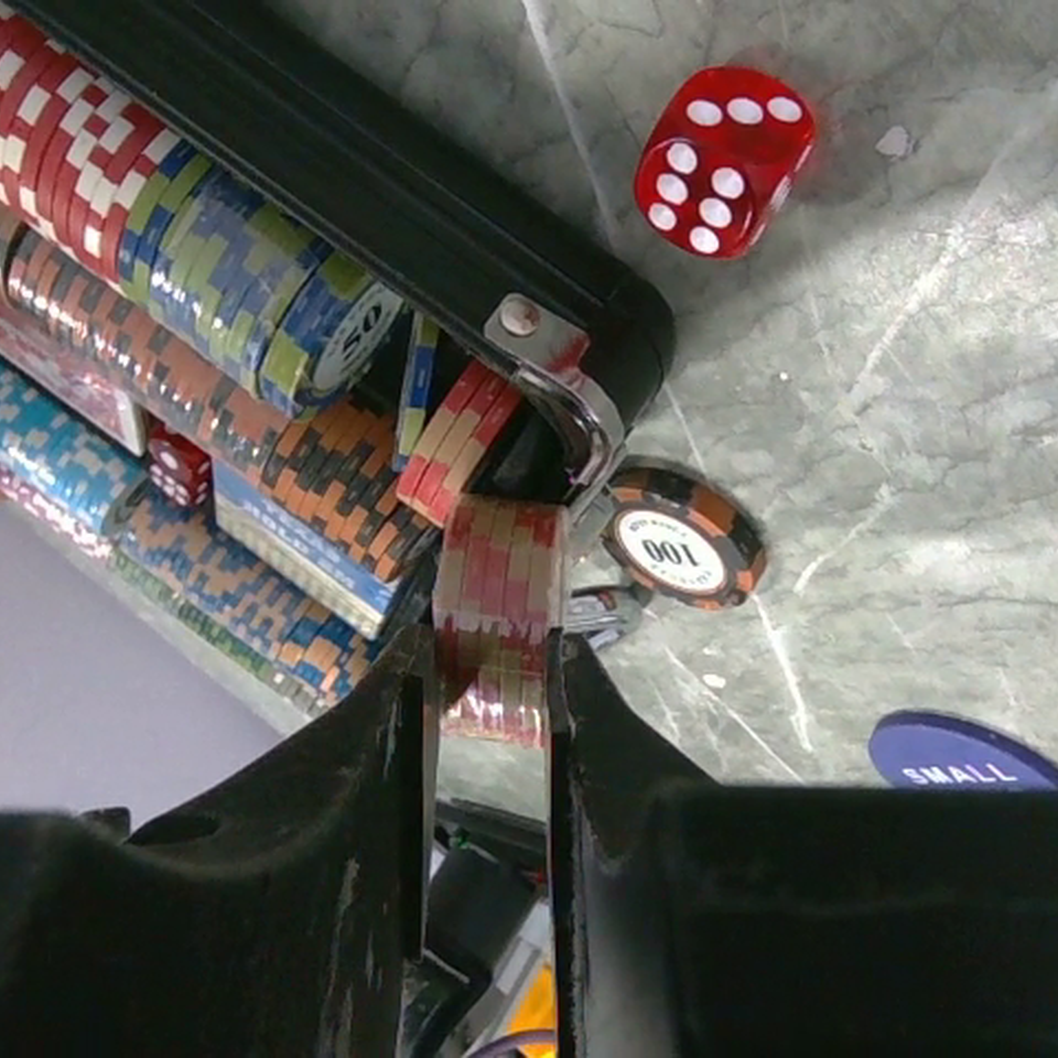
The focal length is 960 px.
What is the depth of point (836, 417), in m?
0.163
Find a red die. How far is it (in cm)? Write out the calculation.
Position in the image: (730, 137)
Endpoints: (677, 245), (766, 76)
Size in pixels = sqrt((766 - 677)**2 + (245 - 76)**2) = 191 px
True size ~ 2.3 cm
Depth = focal length * true size / size in pixels = 960 * 2.3 / 191 = 11.6 cm
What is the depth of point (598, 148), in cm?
14.8
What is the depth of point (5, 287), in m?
0.198
